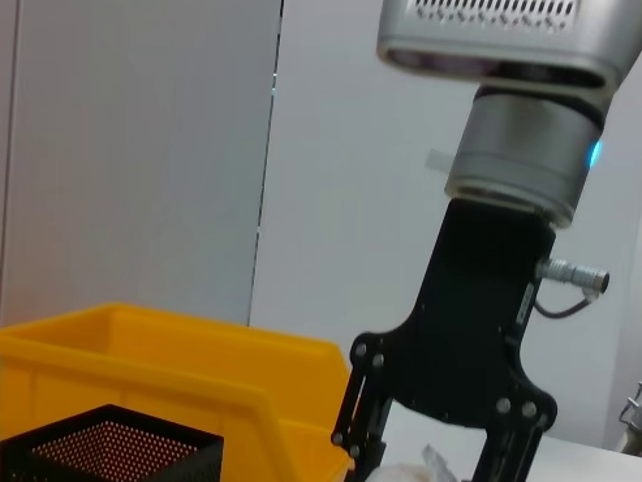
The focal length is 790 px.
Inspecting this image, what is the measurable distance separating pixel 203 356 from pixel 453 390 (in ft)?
0.968

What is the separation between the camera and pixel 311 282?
89.9 cm

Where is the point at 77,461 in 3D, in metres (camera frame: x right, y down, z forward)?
(-0.119, 0.108, 0.387)

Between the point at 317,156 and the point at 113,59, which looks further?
the point at 317,156

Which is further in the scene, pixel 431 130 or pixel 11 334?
pixel 431 130

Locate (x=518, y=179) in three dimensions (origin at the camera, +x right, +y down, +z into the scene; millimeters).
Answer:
(74, -23, 301)

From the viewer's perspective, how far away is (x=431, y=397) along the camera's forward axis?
0.319 meters

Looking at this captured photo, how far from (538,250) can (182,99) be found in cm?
47.7

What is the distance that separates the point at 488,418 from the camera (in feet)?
1.016

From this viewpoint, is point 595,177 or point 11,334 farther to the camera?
point 595,177

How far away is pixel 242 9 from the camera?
805mm

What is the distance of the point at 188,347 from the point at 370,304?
0.340 metres

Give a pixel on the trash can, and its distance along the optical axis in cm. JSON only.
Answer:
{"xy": [164, 369], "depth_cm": 44.3}

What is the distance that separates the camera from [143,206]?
68.4 centimetres

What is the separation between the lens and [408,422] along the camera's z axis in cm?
78.2

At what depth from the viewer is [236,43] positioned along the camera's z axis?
0.800 m

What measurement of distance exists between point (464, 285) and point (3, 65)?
0.351 metres

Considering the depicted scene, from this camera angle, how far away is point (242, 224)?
871mm
